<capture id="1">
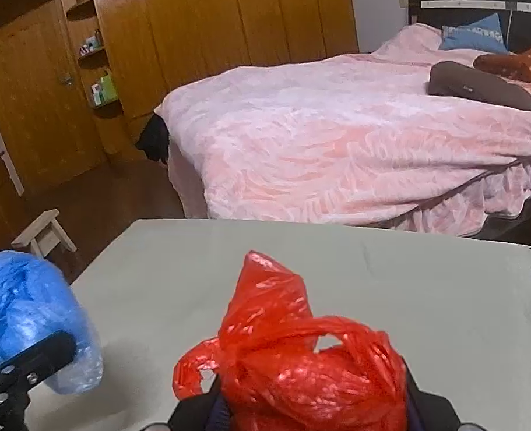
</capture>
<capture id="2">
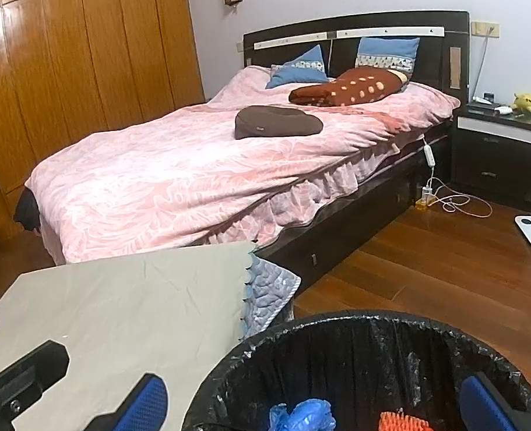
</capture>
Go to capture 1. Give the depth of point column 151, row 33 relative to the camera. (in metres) 2.62
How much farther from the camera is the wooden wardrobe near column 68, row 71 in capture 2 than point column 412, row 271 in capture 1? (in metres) 2.41
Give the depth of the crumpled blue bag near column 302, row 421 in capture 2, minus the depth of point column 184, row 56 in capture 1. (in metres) -2.47
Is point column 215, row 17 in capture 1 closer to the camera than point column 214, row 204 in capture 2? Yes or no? no
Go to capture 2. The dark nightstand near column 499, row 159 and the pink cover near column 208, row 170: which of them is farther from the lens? dark nightstand
